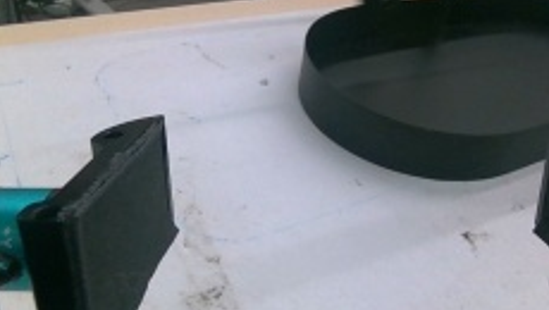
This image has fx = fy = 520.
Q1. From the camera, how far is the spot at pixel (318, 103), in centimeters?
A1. 28.2 centimeters

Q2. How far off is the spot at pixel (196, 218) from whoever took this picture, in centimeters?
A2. 22.5 centimeters

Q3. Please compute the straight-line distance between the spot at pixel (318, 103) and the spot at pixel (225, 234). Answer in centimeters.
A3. 9.8 centimeters

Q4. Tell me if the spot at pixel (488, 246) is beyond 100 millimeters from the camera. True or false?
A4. true

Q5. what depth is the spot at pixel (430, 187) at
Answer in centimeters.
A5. 25.6 centimeters

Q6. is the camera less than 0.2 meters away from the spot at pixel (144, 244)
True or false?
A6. true

